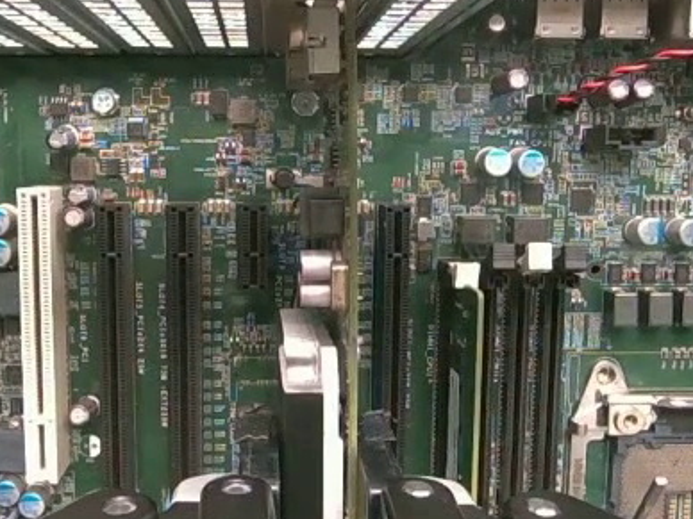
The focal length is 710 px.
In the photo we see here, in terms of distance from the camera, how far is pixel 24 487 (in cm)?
20.6

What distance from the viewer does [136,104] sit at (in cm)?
19.9

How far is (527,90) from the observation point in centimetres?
21.1

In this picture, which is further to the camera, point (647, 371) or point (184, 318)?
point (647, 371)

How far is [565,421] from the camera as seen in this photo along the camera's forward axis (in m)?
0.227

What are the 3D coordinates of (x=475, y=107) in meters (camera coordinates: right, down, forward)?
(0.038, -0.045, 0.211)

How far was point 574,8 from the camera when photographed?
0.194 metres

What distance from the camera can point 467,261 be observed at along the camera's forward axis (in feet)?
0.712

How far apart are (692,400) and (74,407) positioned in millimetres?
184

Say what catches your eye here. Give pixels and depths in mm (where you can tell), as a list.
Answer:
- motherboard (220, 145): 203 mm
- grey perforated slot covers (102, 2): 131 mm
- gpu (308, 396)

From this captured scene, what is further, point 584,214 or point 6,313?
point 584,214

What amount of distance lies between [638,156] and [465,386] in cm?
8.6

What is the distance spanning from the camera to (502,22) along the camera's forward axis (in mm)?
197

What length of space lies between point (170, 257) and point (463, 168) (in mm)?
91

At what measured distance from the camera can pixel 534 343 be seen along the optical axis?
0.221 m

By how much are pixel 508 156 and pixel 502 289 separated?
0.040 metres

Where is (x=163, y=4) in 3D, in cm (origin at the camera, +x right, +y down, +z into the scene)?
(-3.6, -5.0, 13.3)
